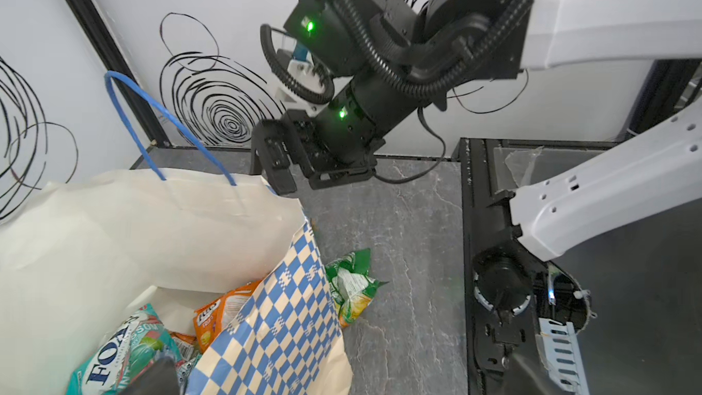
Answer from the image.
To slide the green snack packet at (352, 286) toward the teal snack packet at (141, 342), which way should I push it, right or left, from the camera's view?
=> Left
If the image's left-right axis were reversed, which side of the green snack packet at (352, 286) would the orange packet at (217, 314) be on: right or left?
=> Right
If the arm jogs its gripper a bit to the left in the camera image, does that move it away from or toward the orange packet at (217, 314)?
=> Toward
